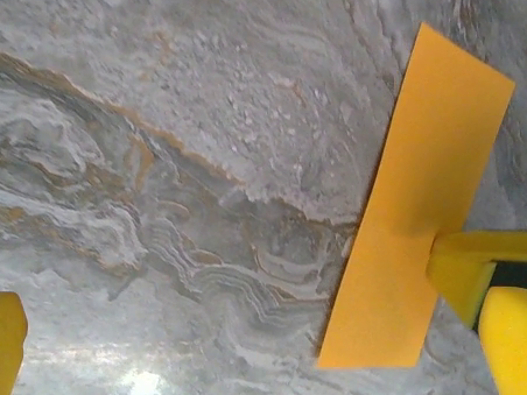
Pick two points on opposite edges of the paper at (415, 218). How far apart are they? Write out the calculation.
Real span: about 19.9 cm
Edges: (369, 366), (467, 54)
Apparent span = sqrt((467 - 369)^2 + (366 - 54)^2) = 327 px
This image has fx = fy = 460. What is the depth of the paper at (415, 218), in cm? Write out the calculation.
Distance = focal length * real span / apparent span = 460 * 19.9 / 327 = 28.0 cm
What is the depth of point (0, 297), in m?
0.09
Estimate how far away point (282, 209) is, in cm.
21.8
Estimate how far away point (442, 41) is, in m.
0.26
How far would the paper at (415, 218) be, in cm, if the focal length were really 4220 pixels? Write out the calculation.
Distance = focal length * real span / apparent span = 4220 * 19.9 / 327 = 256.8 cm
